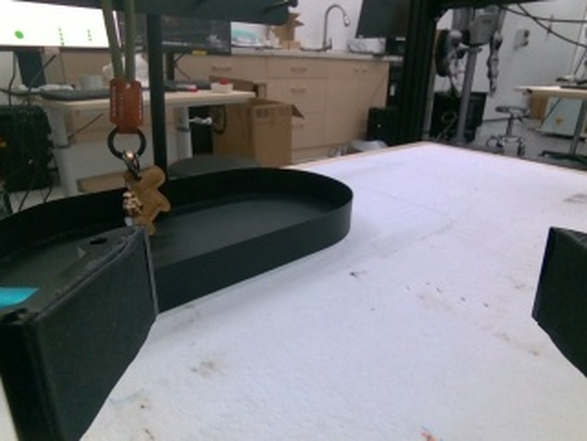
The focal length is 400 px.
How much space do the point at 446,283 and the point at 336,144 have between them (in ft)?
11.260

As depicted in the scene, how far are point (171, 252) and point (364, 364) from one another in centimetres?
17.9

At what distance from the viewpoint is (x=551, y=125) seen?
3.789 meters

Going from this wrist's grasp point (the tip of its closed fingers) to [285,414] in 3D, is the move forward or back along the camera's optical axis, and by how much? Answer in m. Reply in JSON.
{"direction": "forward", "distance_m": 0.060}

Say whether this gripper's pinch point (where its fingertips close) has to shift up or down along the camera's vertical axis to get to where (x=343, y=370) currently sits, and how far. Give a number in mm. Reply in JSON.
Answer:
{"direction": "down", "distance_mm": 67}

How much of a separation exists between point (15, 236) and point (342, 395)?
266 mm

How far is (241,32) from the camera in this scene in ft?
9.625

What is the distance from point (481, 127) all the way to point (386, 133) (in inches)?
56.16

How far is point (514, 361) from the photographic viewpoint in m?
0.205

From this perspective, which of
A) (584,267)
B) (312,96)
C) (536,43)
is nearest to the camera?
(584,267)

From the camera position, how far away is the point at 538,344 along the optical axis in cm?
21.8

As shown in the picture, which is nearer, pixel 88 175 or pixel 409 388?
pixel 409 388

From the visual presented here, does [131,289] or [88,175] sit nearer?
[131,289]

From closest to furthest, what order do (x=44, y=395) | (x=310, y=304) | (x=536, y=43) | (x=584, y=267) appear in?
1. (x=44, y=395)
2. (x=584, y=267)
3. (x=310, y=304)
4. (x=536, y=43)

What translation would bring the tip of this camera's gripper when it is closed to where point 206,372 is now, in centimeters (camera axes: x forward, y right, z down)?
(8.3, -5.5, 6.7)

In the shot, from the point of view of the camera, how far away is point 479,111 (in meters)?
3.880

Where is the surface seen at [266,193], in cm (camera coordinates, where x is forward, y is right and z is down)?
(44.2, -2.9, -2.9)

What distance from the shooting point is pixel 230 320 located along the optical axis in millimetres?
235

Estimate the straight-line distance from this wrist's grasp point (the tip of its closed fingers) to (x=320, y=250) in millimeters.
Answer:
209

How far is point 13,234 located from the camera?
0.977 feet

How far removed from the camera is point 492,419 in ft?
0.561

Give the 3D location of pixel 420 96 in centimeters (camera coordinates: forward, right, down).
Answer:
(173.4, 56.2, -54.5)

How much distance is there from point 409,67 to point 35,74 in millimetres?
1522

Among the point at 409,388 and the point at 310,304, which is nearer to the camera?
the point at 409,388

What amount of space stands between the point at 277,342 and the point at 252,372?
2.5 cm

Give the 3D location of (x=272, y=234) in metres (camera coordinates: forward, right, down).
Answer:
(0.279, -0.014, 0.010)

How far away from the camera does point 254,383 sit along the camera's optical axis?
190 mm
